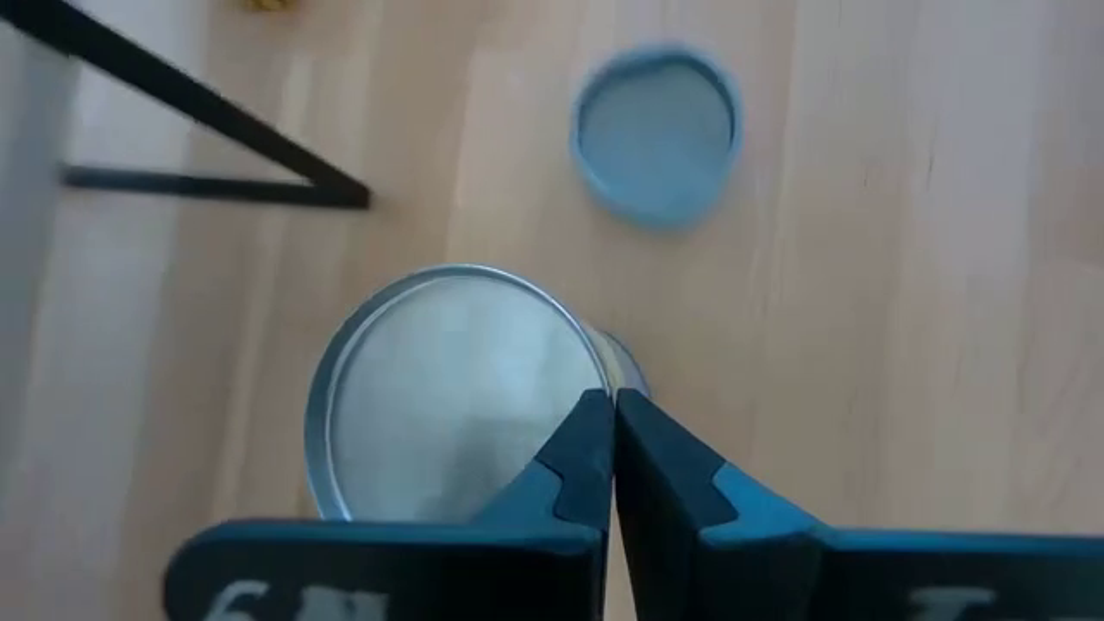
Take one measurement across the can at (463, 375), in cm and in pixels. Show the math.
Actual size ≈ 7.0 cm
Endpoints: (311, 484), (563, 305)
Size in the image = √((563 - 311)² + (484 - 305)²) = 309 px
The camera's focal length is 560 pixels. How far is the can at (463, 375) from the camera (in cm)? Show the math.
Distance = focal length · actual size / size in the image = 560 · 7.0 / 309 = 12.7 cm
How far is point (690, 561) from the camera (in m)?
0.061
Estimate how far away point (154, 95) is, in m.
0.143
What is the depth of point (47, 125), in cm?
12.0
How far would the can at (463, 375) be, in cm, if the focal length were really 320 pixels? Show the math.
Distance = focal length · actual size / size in the image = 320 · 7.0 / 309 = 7.2 cm
